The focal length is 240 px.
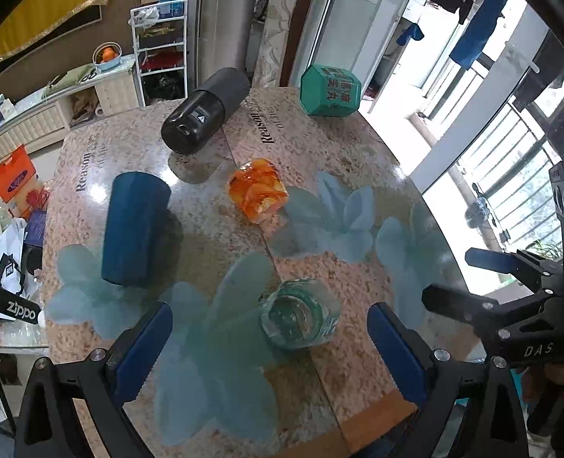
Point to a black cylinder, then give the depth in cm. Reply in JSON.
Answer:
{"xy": [205, 111], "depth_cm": 30.7}

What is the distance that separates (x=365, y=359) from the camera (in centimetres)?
25.4

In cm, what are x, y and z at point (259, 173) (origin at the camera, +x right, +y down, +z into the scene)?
(-2.5, -6.3, 26.6)

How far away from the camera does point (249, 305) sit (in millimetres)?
260

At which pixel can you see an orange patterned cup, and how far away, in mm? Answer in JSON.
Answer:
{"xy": [259, 190], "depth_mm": 264}

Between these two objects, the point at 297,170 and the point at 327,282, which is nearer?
the point at 327,282

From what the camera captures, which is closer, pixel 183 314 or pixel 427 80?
pixel 183 314

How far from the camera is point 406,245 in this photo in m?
0.349

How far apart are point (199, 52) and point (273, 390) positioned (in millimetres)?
1746

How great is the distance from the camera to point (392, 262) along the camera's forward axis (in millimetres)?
328

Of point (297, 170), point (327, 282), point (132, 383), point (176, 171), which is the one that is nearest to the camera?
point (132, 383)

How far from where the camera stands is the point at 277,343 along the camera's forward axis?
0.238 meters

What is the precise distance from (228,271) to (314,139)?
285 millimetres

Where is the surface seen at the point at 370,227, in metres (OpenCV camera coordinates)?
(0.135, -0.003, 0.348)

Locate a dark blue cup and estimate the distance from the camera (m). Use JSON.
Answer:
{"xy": [135, 227], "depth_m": 0.212}

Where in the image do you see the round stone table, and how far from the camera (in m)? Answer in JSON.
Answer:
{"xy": [341, 150], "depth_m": 0.419}

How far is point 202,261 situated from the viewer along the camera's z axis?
0.272m

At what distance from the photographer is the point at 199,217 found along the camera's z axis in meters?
0.297

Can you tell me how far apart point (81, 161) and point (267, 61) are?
1361 millimetres

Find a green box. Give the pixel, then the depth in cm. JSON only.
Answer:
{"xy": [331, 91], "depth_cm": 38.4}

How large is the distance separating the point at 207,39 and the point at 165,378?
1.650 meters

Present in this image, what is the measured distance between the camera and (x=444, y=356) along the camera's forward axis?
0.209 ft
